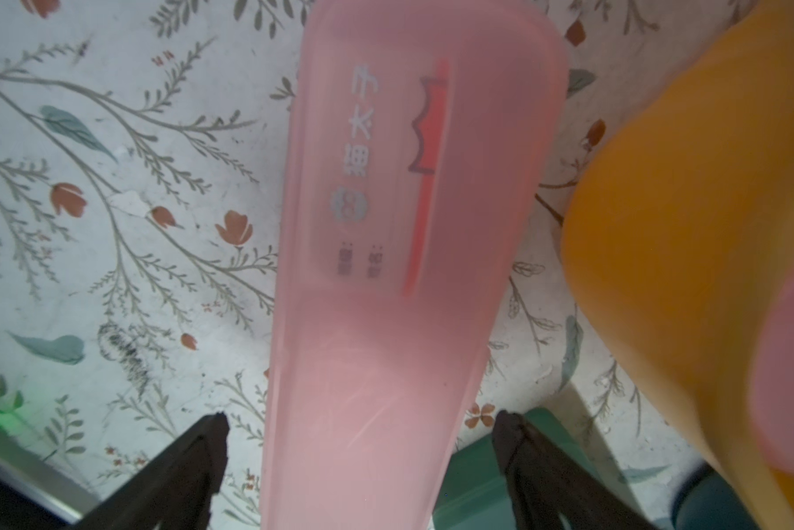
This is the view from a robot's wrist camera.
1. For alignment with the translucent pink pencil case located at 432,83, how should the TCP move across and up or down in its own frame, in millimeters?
17 right; 92 up
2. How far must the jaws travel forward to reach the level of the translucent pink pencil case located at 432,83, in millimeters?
30
